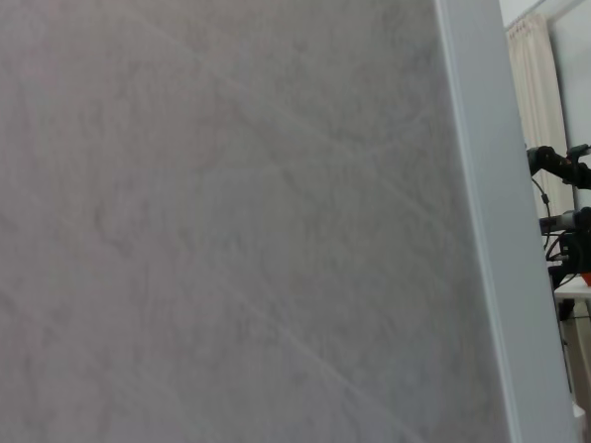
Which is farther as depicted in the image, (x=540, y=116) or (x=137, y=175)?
(x=540, y=116)

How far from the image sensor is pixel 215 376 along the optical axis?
49.1 cm

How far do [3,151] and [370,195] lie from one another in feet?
0.98

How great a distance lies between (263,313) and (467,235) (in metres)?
0.19

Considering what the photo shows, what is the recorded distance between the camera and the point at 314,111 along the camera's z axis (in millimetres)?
522

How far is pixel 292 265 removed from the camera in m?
0.51

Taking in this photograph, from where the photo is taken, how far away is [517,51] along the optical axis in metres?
3.50

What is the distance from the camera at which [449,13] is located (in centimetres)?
54.1

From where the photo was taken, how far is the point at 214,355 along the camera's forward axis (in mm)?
492

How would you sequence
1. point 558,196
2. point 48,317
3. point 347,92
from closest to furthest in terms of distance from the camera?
point 48,317
point 347,92
point 558,196

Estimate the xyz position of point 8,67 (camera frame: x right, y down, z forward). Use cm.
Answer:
(-22.8, -12.3, 48.8)

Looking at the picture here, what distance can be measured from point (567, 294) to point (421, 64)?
2310 mm

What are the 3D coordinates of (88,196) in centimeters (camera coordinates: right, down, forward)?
(-16.5, -2.0, 48.7)

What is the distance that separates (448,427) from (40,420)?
33.1cm

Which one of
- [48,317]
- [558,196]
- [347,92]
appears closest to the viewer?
[48,317]

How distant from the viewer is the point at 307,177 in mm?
516

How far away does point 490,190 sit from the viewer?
52.8cm

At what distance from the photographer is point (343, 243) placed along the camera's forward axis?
0.52 m

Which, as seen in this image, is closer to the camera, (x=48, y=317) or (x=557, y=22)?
(x=48, y=317)

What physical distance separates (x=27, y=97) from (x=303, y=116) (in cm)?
22.3

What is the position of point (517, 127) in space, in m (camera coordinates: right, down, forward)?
(0.199, -0.085, 0.539)

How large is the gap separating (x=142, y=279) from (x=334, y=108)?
218 mm

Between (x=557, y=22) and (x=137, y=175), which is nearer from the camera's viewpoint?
(x=137, y=175)
